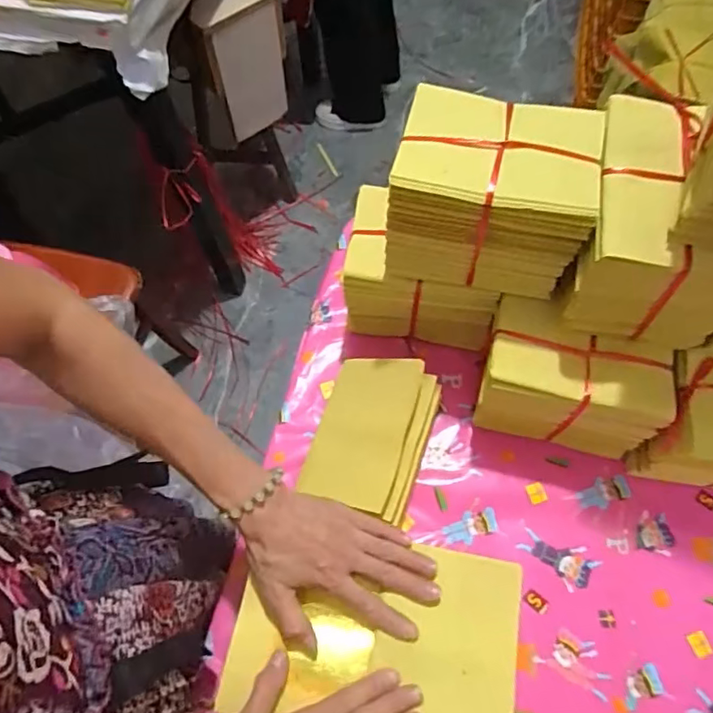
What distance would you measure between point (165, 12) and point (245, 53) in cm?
35.4

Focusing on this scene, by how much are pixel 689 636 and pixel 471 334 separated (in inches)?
14.45

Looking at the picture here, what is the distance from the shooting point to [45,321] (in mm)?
358

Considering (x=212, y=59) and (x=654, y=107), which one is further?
(x=212, y=59)

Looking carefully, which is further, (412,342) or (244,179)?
(244,179)

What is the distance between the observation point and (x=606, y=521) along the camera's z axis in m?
0.580

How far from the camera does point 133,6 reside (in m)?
0.855

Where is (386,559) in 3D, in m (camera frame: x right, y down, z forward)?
(0.026, 0.175, 0.472)

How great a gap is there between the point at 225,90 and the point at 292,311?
22.49 inches

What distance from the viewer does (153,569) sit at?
0.456m

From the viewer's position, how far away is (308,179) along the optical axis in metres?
1.810

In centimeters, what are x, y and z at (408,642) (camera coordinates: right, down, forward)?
(4.4, 23.8, 45.6)

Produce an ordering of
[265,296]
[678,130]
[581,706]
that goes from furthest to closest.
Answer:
[265,296]
[581,706]
[678,130]

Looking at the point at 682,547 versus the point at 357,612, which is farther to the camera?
the point at 682,547

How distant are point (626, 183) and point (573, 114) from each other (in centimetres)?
8.1

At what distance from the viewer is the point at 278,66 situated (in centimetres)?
131.0

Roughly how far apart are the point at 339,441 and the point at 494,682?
0.264 meters

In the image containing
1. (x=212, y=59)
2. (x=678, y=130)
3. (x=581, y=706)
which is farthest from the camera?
(x=212, y=59)

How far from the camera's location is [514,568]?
47.7cm

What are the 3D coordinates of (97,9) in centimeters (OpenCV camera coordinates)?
(-40.5, -54.3, 85.7)

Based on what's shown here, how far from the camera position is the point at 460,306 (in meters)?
0.581

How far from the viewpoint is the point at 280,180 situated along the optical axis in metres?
1.703

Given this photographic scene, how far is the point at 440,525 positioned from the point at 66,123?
1.459 metres
